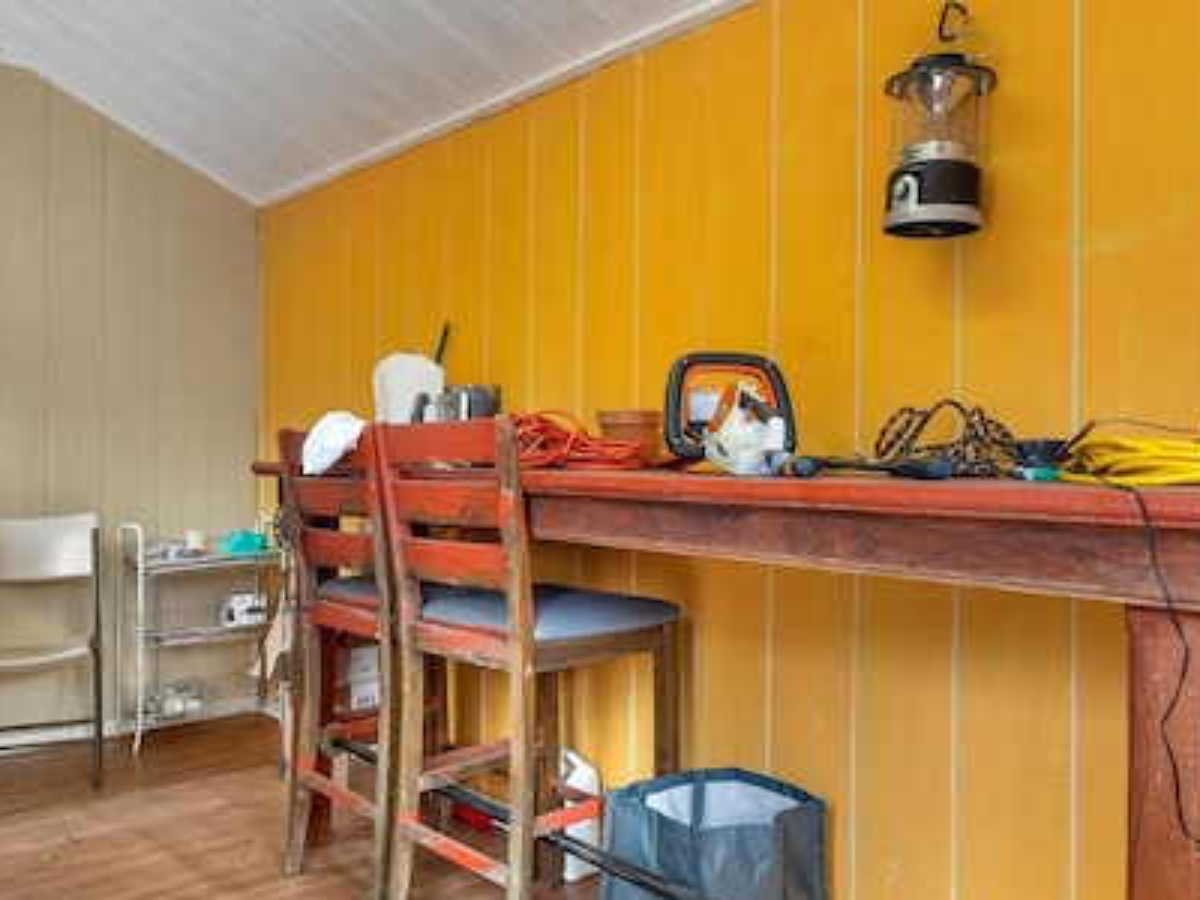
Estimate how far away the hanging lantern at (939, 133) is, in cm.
154.4
